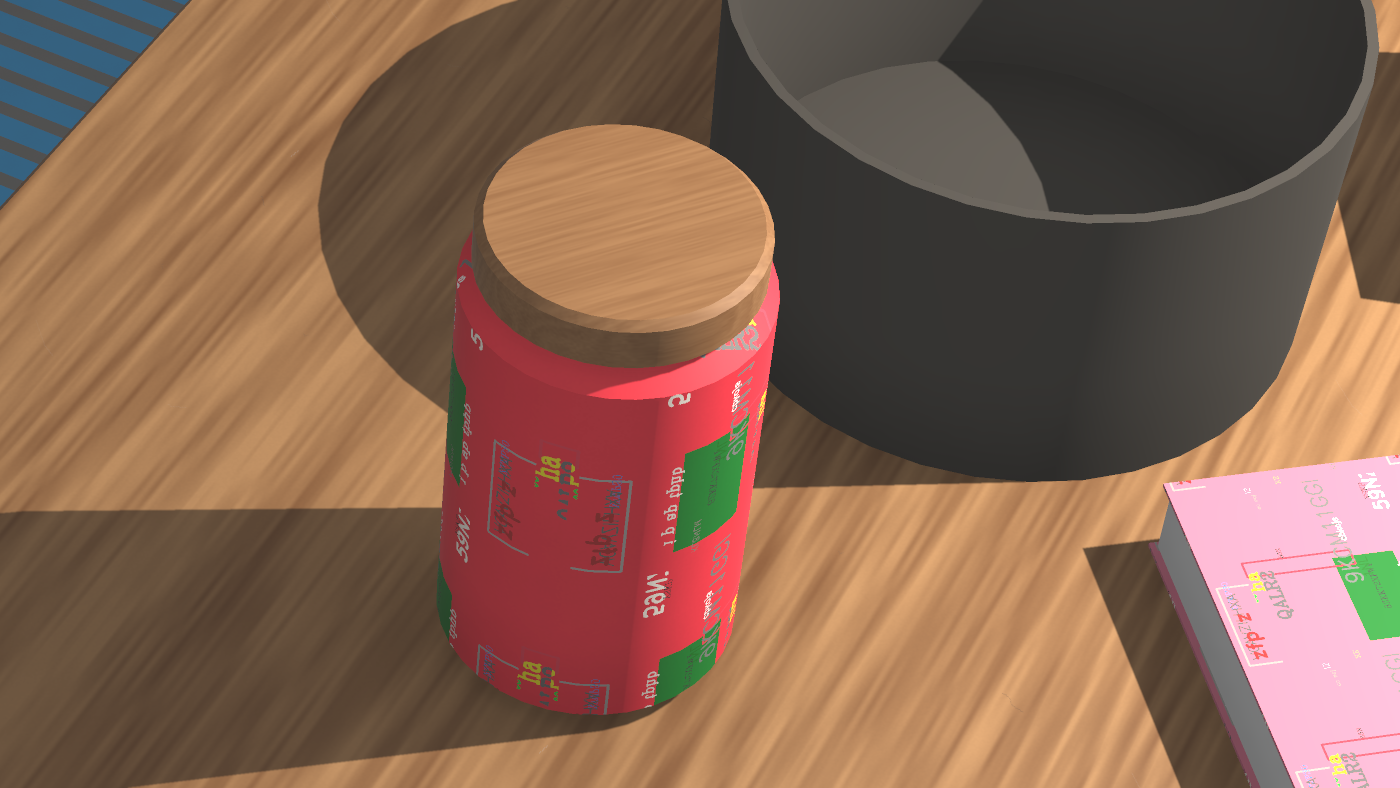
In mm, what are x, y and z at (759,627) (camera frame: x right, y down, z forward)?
(15, 58, 1016)

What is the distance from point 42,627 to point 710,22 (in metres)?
0.295

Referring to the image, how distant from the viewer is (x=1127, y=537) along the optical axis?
104.8 centimetres

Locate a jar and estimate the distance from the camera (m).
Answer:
(604, 417), 0.909 m

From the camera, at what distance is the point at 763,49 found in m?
1.116

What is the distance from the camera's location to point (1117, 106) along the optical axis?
1160 millimetres

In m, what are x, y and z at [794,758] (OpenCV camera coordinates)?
(0.023, 0.088, 0.987)

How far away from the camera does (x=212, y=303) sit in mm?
1078

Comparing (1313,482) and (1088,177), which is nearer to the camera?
(1313,482)

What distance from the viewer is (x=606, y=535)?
93.7 cm

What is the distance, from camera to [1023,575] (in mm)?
1036

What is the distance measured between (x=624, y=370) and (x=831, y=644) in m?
0.137

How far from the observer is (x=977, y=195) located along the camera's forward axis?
3.703 ft

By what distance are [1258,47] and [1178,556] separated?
0.165 meters

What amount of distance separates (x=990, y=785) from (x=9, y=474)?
26.0cm

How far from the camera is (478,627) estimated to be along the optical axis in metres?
0.977

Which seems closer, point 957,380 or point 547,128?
point 957,380

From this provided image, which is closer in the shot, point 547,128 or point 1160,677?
point 1160,677
